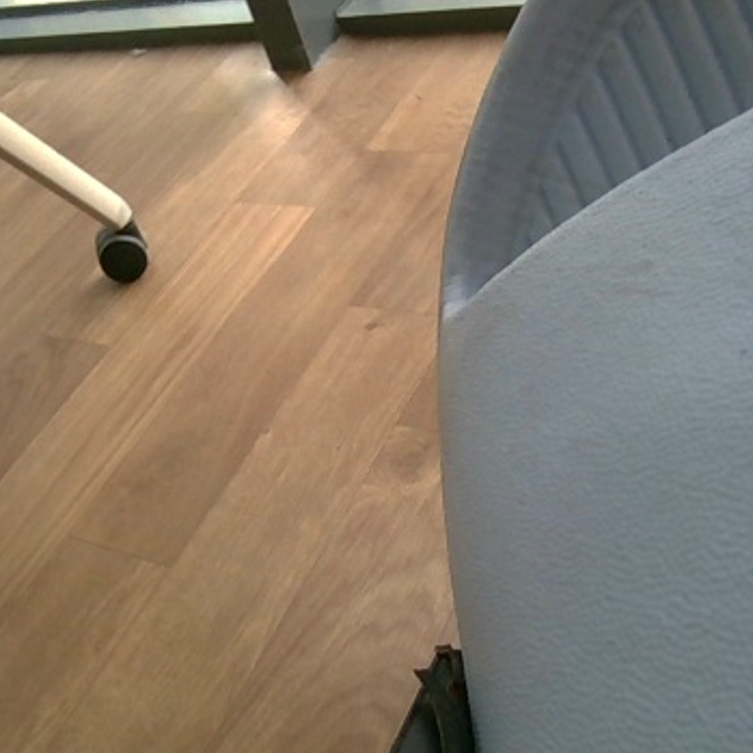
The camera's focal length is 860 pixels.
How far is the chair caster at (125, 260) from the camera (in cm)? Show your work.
Real size ≈ 5.7 cm
Edges: (118, 231), (130, 282)
Size in pixels = √((130 − 118)² + (282 − 231)²) = 52 px
Distance from the camera = focal length × real size / size in pixels = 860 × 5.7 / 52 = 94.3 cm
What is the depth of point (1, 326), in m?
0.97
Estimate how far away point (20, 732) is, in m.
0.63
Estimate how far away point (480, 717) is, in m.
0.08
